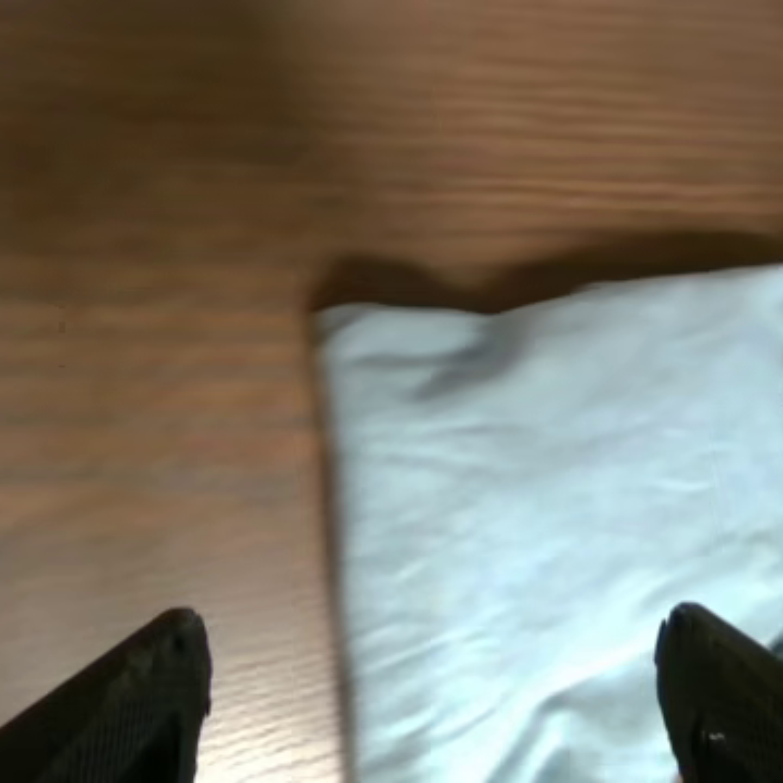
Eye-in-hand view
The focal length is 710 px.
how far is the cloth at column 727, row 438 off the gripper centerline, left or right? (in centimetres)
right 10.9

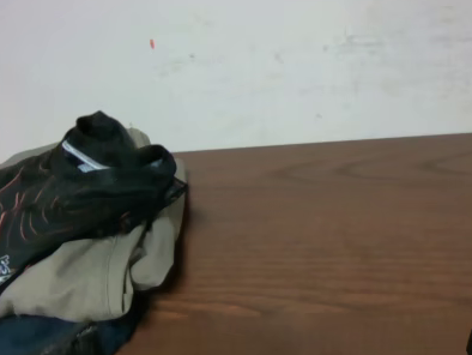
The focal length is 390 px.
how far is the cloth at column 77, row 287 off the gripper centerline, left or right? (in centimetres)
left 15.0

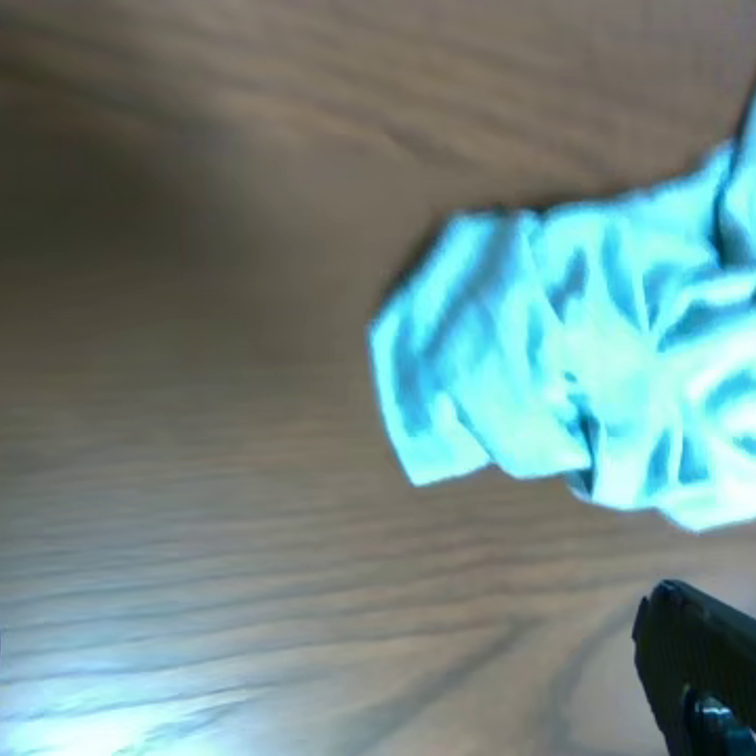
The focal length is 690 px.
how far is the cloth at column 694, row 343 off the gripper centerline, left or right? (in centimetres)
right 16.0

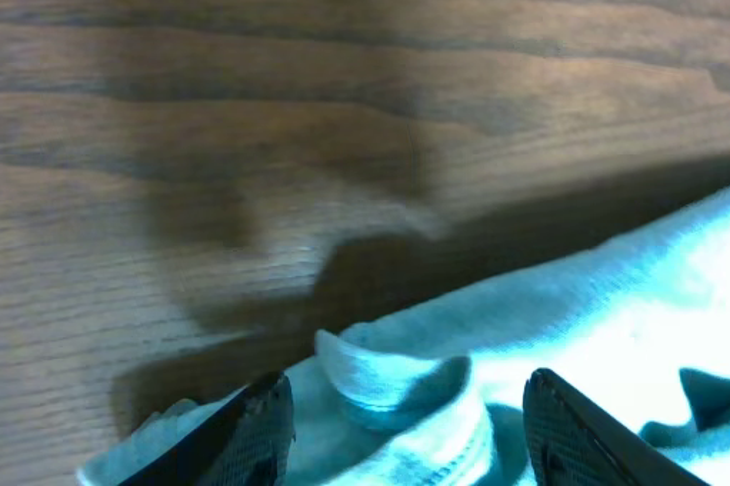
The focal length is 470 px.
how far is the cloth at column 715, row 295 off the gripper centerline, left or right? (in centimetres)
right 8.6

